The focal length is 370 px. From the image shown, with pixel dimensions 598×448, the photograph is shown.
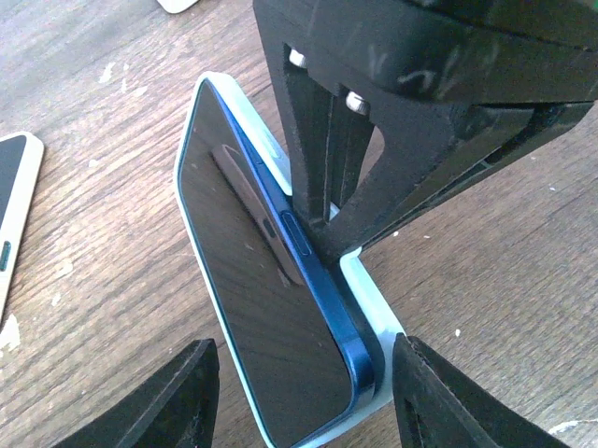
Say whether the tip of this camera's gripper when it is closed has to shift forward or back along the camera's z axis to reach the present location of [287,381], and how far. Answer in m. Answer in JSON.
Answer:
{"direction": "forward", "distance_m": 0.026}

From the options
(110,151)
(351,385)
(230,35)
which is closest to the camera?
(351,385)

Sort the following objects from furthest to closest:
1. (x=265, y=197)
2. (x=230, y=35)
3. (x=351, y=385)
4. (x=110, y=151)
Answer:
(x=230, y=35), (x=110, y=151), (x=265, y=197), (x=351, y=385)

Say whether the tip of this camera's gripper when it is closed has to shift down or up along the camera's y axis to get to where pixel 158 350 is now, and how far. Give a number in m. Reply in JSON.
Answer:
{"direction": "down", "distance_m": 0.024}

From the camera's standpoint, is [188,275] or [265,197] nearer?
[265,197]

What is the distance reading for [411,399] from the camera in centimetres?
8.4

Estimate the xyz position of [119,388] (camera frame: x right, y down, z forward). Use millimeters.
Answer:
(-86, 76, 169)

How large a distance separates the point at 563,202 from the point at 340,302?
0.390 ft

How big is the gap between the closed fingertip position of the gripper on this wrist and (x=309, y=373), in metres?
0.02

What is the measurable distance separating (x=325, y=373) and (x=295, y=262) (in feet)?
0.11

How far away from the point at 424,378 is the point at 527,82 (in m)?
0.06

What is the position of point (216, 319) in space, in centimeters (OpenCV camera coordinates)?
(-4.1, 4.4, 17.2)

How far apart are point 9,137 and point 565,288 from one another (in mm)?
342

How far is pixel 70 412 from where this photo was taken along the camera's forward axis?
17.0cm

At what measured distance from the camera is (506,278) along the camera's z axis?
0.489 feet

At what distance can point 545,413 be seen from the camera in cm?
12.7

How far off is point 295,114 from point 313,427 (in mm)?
93

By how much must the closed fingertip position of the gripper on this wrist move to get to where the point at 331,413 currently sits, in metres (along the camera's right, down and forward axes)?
(0.008, 0.018, 0.009)

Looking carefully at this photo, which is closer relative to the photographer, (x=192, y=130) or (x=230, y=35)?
(x=192, y=130)

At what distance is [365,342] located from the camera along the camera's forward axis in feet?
0.33

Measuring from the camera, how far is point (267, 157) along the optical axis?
0.424 feet

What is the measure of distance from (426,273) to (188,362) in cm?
11.2

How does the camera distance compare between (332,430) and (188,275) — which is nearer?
(332,430)

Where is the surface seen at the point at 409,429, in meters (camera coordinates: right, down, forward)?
(0.025, 0.048, 0.086)

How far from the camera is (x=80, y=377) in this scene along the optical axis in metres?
0.18

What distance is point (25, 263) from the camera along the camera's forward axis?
8.56 inches

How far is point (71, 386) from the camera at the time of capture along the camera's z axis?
0.577ft
